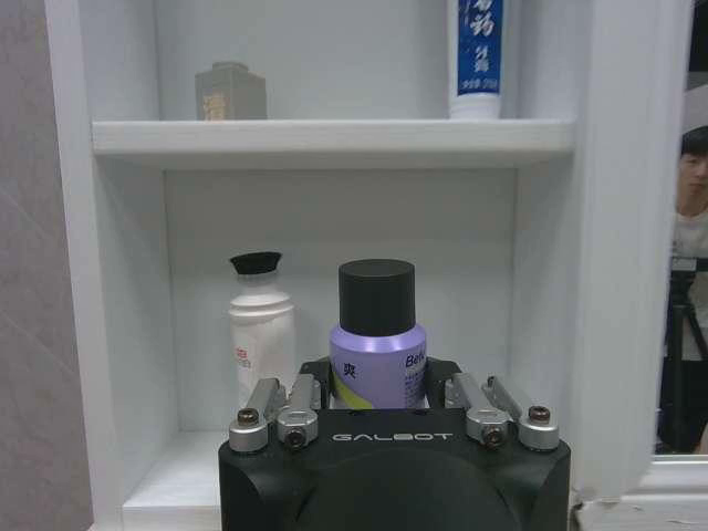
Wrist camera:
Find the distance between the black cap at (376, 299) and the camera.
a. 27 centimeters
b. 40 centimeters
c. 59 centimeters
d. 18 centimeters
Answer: d
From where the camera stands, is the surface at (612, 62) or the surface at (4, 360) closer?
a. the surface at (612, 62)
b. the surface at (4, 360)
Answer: a
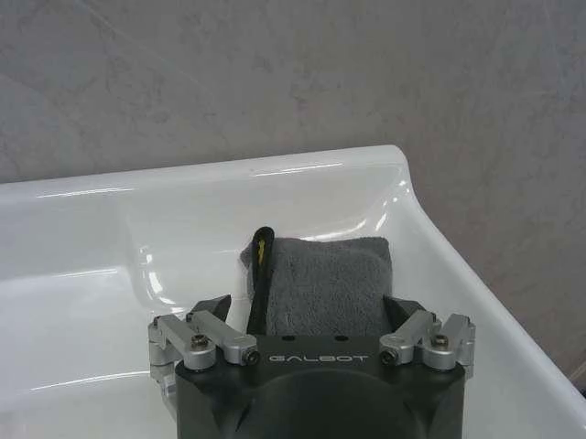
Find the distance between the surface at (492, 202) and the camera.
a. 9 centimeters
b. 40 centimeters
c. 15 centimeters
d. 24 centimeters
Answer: b
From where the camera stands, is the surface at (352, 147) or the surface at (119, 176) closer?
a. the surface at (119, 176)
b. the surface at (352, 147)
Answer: a
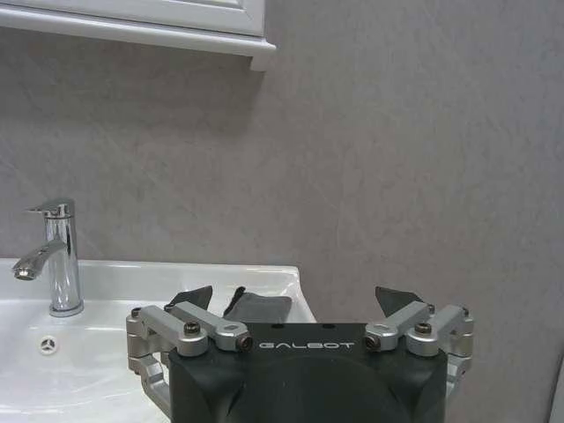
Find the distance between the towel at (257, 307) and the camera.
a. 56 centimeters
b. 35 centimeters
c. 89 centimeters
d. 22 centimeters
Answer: a
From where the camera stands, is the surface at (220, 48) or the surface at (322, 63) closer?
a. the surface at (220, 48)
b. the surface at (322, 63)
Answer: a
